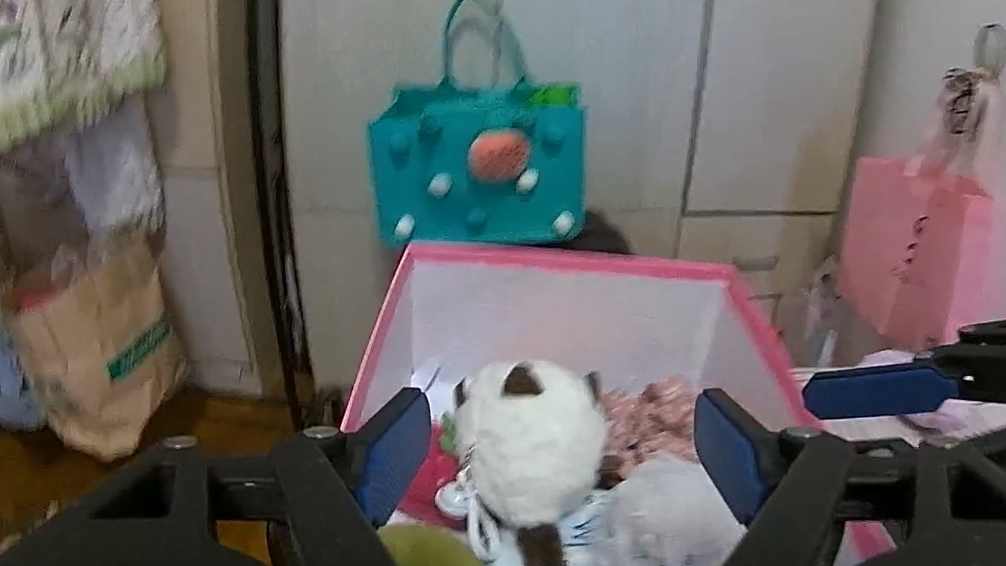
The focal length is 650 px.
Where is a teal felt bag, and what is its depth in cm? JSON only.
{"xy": [479, 175], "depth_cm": 85.8}
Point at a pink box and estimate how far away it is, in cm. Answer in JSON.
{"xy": [566, 262], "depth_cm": 39.1}
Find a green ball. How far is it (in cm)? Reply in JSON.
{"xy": [427, 560], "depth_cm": 26.4}
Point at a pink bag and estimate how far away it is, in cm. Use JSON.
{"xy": [915, 253], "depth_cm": 87.5}
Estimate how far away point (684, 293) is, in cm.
40.0
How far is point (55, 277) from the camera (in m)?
0.876
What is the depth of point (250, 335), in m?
1.264
